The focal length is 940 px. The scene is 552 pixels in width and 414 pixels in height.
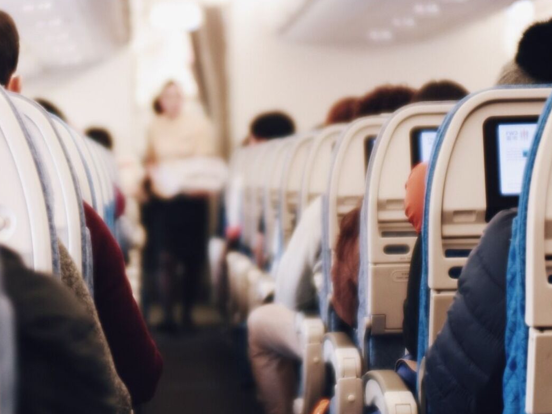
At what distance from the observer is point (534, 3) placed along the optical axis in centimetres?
1045

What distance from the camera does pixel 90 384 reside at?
1083 millimetres

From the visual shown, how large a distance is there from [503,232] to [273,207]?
3994 millimetres

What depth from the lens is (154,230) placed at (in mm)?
8358

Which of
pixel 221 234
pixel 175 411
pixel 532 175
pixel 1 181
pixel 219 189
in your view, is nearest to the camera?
pixel 1 181

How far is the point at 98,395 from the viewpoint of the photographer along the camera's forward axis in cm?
111

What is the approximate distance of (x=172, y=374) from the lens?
617cm

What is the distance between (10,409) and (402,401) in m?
1.74

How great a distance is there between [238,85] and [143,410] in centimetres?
705

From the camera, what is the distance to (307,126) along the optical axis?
11.3 meters

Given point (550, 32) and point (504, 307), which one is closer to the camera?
point (504, 307)

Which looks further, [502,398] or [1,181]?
[502,398]

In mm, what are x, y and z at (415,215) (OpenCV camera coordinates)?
(400, 25, 2758)

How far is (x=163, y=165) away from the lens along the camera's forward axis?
809 cm

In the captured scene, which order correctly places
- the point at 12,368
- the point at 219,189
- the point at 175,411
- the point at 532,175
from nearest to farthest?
the point at 12,368 < the point at 532,175 < the point at 175,411 < the point at 219,189

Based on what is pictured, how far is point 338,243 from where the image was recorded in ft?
11.2

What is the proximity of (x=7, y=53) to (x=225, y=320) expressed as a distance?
556cm

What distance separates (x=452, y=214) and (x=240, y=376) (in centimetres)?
385

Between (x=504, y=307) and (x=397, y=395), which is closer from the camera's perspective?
(x=504, y=307)

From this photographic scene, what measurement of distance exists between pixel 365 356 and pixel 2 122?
6.50ft

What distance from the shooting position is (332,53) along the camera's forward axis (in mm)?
11339

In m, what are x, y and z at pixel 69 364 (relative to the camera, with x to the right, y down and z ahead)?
(-0.23, 0.18, 1.05)

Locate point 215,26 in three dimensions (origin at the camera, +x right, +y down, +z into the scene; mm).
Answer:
(-733, -2200, 11474)
